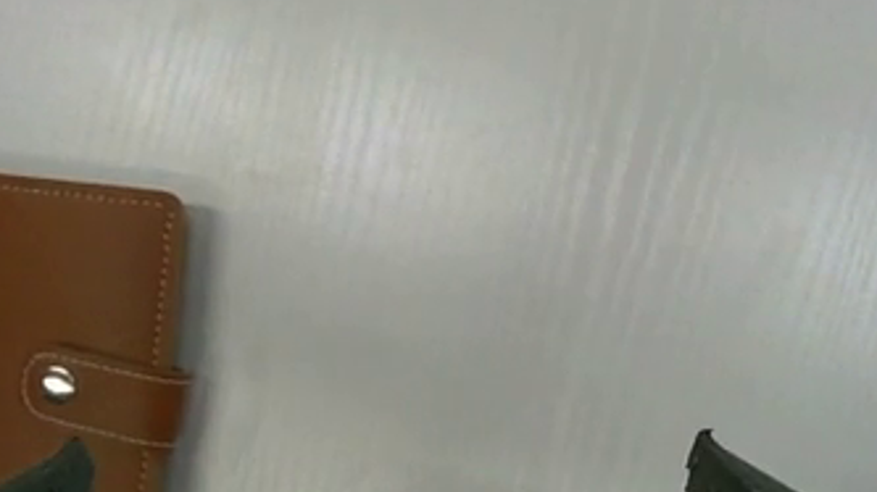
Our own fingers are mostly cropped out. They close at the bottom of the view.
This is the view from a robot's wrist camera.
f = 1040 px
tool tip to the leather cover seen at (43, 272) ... 16 centimetres
